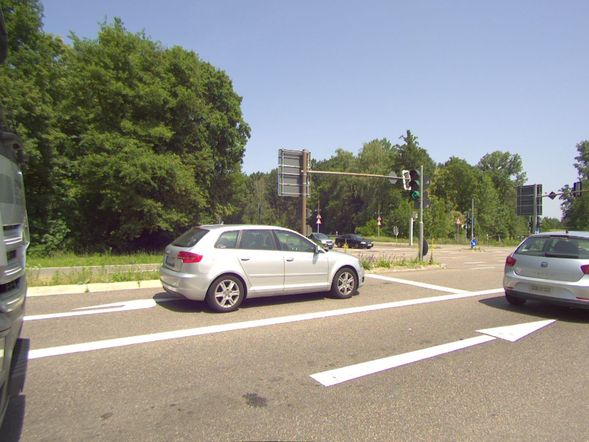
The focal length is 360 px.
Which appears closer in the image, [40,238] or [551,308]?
[551,308]

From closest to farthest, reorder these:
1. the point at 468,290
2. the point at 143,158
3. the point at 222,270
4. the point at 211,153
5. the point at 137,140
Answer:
1. the point at 222,270
2. the point at 468,290
3. the point at 143,158
4. the point at 137,140
5. the point at 211,153

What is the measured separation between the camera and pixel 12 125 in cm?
1658

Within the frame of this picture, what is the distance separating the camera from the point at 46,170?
20.2 m

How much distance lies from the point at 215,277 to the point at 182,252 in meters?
0.65

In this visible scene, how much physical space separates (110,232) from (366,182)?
6243cm

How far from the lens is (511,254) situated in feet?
22.1

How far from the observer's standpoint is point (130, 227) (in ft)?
69.3

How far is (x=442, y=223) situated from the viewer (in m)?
59.5

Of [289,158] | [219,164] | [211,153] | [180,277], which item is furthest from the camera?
[219,164]

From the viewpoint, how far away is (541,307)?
673 centimetres

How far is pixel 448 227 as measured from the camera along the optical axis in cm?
7238

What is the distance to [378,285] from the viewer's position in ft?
28.4

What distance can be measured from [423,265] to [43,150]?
1925 centimetres

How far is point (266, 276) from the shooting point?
20.8 ft

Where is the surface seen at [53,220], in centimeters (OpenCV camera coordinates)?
(-1470, -5, 2134)

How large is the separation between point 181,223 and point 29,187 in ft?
31.4

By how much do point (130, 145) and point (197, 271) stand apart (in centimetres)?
1633

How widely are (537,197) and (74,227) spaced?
43263 millimetres

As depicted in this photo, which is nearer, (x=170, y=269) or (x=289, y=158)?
(x=170, y=269)

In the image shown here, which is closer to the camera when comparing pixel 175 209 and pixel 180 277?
pixel 180 277

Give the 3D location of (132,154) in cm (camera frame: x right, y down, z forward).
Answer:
(-905, -356, 1975)

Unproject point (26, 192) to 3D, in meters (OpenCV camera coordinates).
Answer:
(-14.64, -1.51, 19.04)
